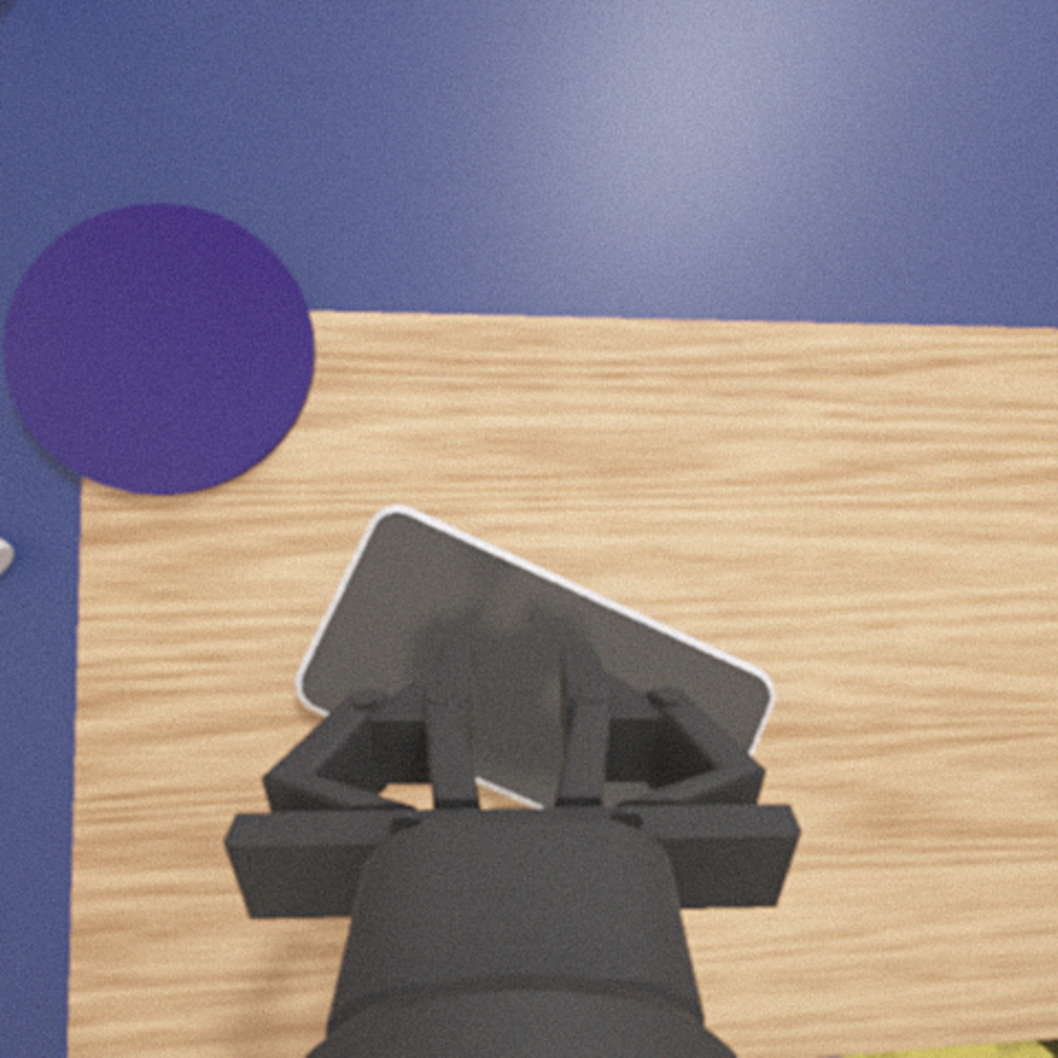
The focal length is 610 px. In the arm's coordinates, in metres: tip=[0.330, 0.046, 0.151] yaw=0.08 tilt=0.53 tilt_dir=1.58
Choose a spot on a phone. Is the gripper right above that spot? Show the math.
Phone: at (516, 640)
Where the gripper would land: (509, 638)
Gap right in the picture ≈ 0.003 m
Gap up in the picture ≈ -0.001 m
Picture right, in the arm's axes = (cos(yaw), sin(yaw)) = (cos(0.08), sin(0.08)) = (0.997, 0.080)
Picture up, in the arm's axes = (-sin(yaw), cos(yaw)) = (-0.080, 0.997)
Move = gap right × picture right + gap up × picture up = 0.003 × (0.997, 0.080) + (-0.001) × (-0.080, 0.997) = (0.003, -0.001) m
New position = tip + move = (0.330, 0.046) + (0.003, -0.001) = (0.333, 0.045) m
Distance to move = √(0.003² + (-0.001)²) = 0.003 m
Lined up (within 0.02 m)? 0.003 < 0.02, so yes
